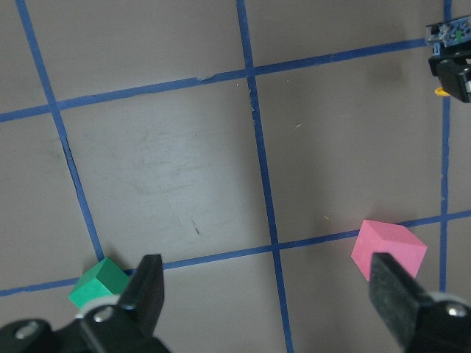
- What left/right and up/down correction puts the green cube located at 105,279 dead ahead of the jaws (centimeters)? Just the number. Use signs: + is right and up.
= [-19.1, -15.0]
- Looking at the gripper, is the pink cube located at 378,237 off to its left or its right?
= right
- how far ahead along the gripper direction is the green cube located at 105,279
I need it in centimeters. Just the number.
= 25.0
